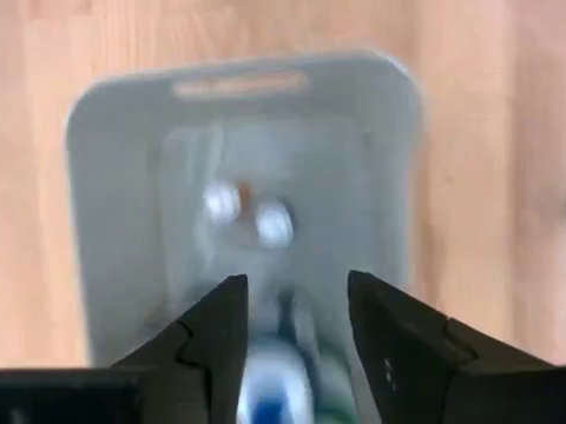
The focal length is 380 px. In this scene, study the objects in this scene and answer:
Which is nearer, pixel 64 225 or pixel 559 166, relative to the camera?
pixel 559 166

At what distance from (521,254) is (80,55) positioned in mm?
286

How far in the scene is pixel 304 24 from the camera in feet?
0.71

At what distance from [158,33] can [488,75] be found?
0.19 m

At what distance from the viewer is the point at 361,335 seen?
9.6 centimetres

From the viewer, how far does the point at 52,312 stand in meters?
0.24

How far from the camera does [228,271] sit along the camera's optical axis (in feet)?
0.77

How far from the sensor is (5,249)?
9.53 inches

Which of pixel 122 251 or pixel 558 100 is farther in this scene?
pixel 558 100

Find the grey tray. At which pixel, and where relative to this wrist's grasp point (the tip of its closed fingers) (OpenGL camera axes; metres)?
(117, 212), offset (-0.089, 0.020, -0.081)

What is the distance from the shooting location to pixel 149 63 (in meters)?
0.23

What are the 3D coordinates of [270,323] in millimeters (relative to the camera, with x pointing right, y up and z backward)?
(-8, -68, -234)

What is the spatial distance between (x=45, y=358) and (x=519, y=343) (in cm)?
30.1

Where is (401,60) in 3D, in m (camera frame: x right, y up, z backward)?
(0.065, 0.084, -0.217)

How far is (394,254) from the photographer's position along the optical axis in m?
0.23

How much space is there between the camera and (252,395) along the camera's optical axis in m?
0.14

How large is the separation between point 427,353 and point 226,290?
0.04m

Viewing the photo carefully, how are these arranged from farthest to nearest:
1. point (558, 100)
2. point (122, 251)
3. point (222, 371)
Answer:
point (558, 100)
point (122, 251)
point (222, 371)
